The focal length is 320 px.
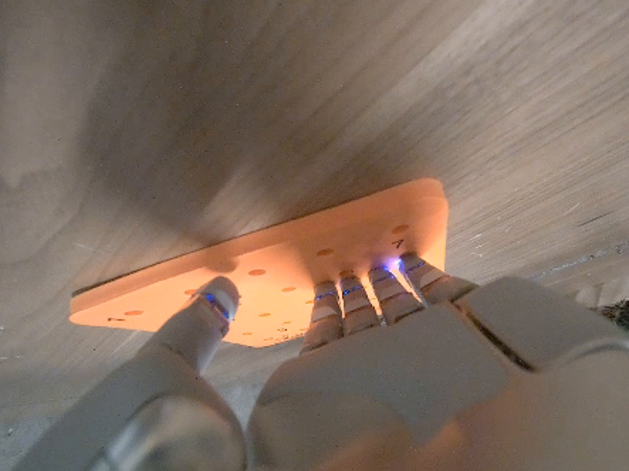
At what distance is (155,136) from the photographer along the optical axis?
0.07m

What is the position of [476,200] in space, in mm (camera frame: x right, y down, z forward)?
(55, -11, 101)

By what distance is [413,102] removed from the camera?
6.7 cm

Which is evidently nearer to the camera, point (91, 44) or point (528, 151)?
point (91, 44)

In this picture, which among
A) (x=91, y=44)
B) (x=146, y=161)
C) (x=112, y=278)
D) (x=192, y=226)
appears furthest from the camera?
(x=112, y=278)

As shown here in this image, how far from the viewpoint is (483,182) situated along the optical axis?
9.2cm

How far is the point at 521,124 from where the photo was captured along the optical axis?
0.07 metres

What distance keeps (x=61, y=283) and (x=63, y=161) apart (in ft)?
0.20

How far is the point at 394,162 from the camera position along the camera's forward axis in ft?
0.27

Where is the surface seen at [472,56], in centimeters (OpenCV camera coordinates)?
(3.1, -3.2, 5.9)

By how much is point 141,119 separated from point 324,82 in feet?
0.12

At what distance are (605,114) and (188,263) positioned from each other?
0.405 feet

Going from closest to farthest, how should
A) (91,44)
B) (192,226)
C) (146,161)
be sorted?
(91,44), (146,161), (192,226)

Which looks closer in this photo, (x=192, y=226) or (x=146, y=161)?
(x=146, y=161)

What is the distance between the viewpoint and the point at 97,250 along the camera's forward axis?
0.335 feet

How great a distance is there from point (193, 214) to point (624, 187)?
0.484 ft

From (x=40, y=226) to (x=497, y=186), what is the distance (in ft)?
0.42

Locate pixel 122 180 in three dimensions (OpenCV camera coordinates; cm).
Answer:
(-4.3, -1.1, 7.9)

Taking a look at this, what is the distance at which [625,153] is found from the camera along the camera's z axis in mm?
88

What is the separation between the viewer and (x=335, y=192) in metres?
0.09

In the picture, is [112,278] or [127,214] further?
[112,278]

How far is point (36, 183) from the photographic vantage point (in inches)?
3.05
